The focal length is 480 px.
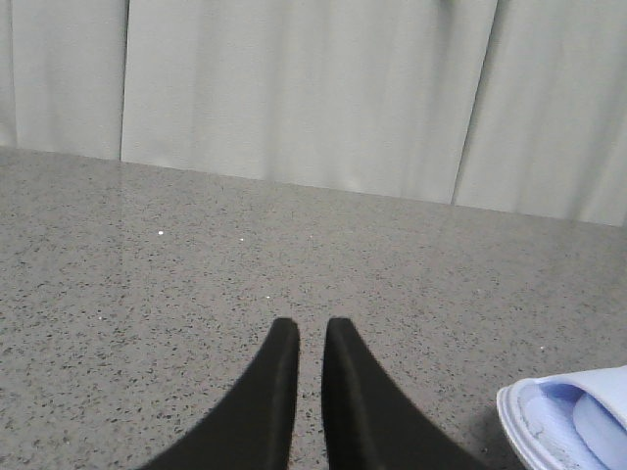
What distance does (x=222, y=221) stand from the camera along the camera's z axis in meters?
0.477

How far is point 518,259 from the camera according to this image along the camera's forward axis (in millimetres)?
511

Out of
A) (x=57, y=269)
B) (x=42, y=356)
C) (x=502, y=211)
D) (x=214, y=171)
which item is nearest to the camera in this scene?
(x=42, y=356)

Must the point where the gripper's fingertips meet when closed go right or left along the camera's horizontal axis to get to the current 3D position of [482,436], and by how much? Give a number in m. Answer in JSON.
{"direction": "right", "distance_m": 0.093}

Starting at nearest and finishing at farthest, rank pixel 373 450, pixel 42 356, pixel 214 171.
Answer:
1. pixel 373 450
2. pixel 42 356
3. pixel 214 171

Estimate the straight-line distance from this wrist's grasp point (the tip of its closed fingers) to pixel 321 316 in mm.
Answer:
238

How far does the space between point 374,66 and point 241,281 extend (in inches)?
12.97

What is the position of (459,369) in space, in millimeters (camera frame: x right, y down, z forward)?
(96, 102, 321)

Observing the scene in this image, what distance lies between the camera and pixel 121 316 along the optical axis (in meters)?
0.314

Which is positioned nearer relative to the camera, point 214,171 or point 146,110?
point 146,110

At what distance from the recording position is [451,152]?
0.625 metres

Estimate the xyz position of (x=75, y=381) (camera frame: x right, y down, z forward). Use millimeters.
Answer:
(-126, 88, 257)

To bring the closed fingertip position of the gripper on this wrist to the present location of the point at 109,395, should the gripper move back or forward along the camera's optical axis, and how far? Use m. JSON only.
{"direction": "forward", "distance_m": 0.136}

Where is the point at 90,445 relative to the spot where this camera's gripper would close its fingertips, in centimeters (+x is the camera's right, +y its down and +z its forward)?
(-10.2, 7.2, 10.7)

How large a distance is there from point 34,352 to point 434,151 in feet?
1.628

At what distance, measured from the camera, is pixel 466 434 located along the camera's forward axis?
0.881 feet

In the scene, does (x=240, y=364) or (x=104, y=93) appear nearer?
(x=240, y=364)

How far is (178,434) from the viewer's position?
0.777ft

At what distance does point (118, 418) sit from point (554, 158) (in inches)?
24.66

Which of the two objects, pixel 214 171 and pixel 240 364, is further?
pixel 214 171

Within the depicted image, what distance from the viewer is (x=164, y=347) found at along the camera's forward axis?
0.293m

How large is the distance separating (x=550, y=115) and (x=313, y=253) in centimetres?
40.4

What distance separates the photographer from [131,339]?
295 millimetres

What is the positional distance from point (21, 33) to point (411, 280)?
48.4cm

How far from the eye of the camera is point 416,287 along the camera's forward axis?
417 millimetres

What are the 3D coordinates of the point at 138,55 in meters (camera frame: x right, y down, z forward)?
(-0.195, -0.178, 0.541)

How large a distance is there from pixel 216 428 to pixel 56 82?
57.9 centimetres
